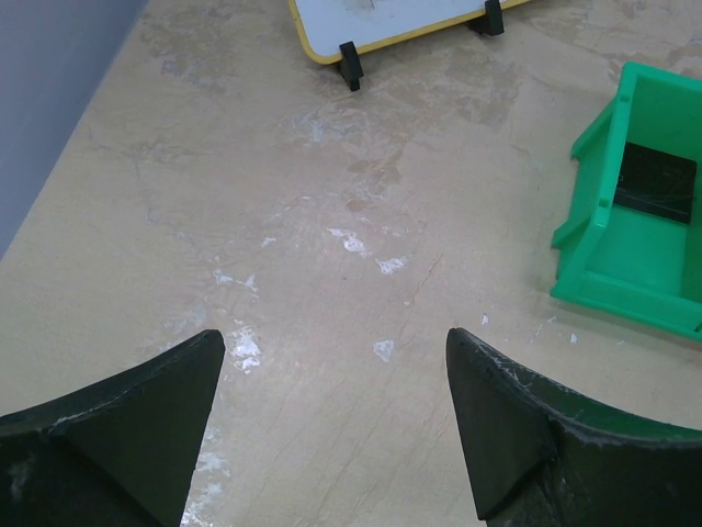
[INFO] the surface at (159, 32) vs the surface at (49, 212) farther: surface at (159, 32)
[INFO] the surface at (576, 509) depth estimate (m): 0.06
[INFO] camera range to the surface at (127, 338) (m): 0.34
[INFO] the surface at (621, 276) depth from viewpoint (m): 0.35
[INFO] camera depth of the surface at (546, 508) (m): 0.07
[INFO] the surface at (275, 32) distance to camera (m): 0.43
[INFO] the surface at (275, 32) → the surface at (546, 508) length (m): 0.47
